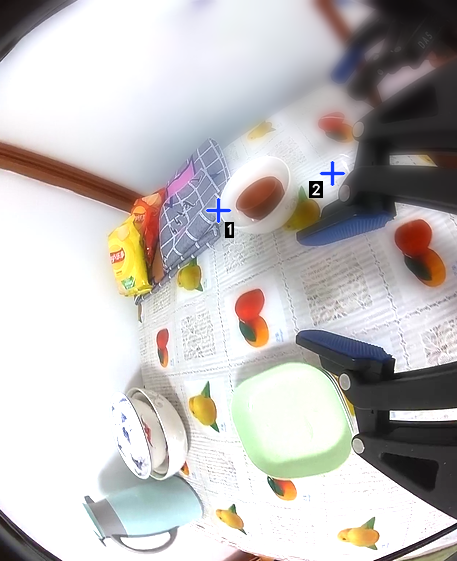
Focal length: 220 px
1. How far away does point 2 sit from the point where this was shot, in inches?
About 10.8 in.
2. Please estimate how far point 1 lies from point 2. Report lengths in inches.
About 7.5 in.
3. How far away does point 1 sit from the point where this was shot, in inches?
About 13.8 in.
